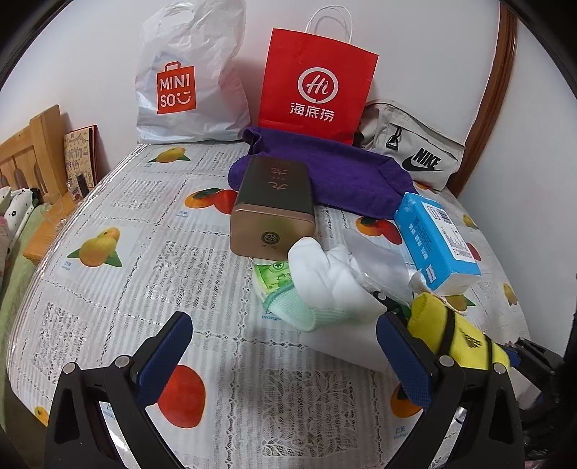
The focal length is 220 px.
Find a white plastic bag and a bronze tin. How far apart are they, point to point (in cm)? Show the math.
White plastic bag: pixel (191, 76), depth ≈ 26.9 cm
Bronze tin: pixel (274, 213), depth ≈ 19.6 cm
Offset in the image plane ≈ 30.8 cm
Depth offset = 26.9 - 19.6 = 7.3 cm
Straight-line distance = sqrt(offset in the image plane^2 + depth offset^2) = sqrt(30.8^2 + 7.3^2) = 31.7 cm
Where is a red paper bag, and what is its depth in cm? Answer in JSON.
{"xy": [317, 87], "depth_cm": 36.4}
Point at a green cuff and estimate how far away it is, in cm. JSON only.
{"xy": [305, 314], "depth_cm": 15.9}
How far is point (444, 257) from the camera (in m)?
0.221
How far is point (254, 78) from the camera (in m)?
0.428
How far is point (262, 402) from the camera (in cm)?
14.2
